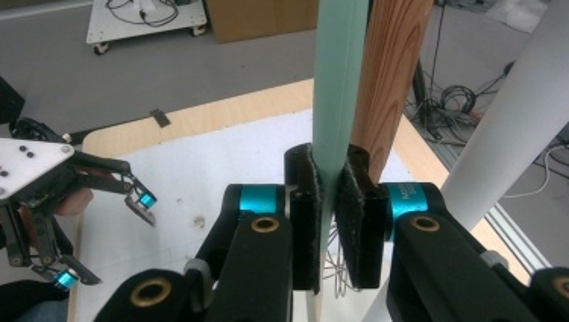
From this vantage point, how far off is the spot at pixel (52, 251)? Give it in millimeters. Roughly 294 mm.
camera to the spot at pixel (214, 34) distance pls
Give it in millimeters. Somewhere near 1855 mm.
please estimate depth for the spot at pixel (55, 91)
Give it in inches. Roughly 66.5 in from the viewpoint.
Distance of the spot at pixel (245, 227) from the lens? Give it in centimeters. About 6.8 cm from the camera.
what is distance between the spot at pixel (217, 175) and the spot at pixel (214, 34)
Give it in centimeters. Around 153.3 cm, point to point.
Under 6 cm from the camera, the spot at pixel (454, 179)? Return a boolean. False
